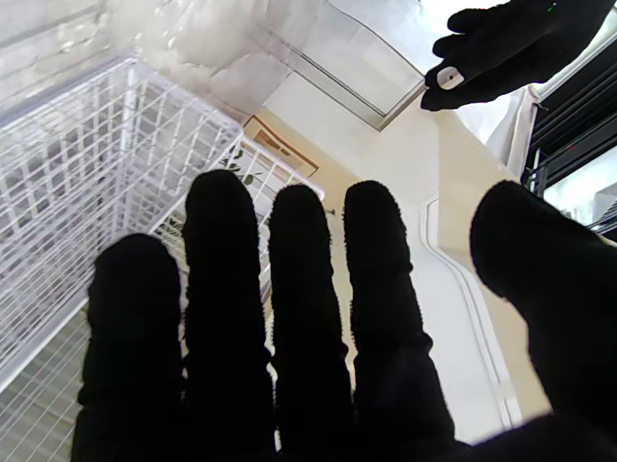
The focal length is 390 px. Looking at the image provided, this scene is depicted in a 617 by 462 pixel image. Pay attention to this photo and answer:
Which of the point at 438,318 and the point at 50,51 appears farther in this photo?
the point at 438,318

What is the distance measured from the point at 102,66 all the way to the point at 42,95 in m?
0.042

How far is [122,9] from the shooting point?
223mm

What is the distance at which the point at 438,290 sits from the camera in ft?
2.152

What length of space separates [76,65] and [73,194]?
0.100 metres

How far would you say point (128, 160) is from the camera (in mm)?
324

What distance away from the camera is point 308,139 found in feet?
2.683

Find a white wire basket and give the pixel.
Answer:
(3, 211)

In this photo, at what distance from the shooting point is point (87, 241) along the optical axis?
344 millimetres

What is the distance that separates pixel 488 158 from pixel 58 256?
82.9 cm

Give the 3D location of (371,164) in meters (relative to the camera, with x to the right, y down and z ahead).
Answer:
(0.136, -0.141, 0.820)

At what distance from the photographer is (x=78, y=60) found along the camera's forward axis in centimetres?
21.7

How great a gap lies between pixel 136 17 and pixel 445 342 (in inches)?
23.04

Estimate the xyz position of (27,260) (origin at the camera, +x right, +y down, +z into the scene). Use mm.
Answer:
(-193, 21, 278)

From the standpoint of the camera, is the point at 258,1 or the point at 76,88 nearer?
the point at 76,88

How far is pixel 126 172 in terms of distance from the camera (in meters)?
0.330

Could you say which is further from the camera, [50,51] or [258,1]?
[258,1]

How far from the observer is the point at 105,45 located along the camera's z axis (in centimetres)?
22.9
